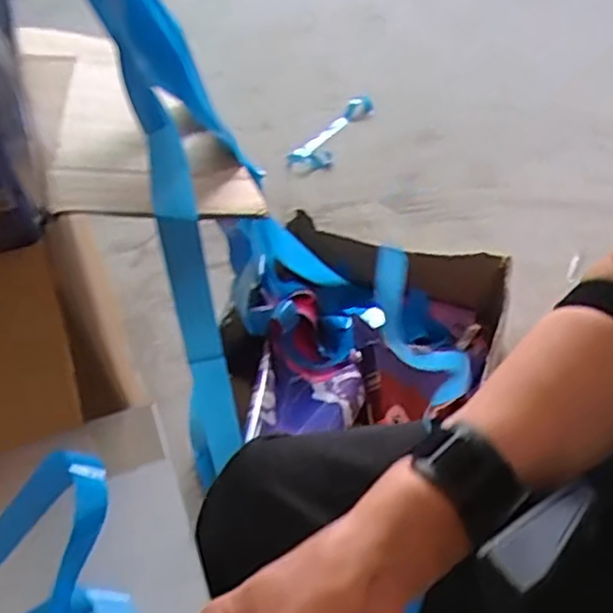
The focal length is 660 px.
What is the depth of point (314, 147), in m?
1.52
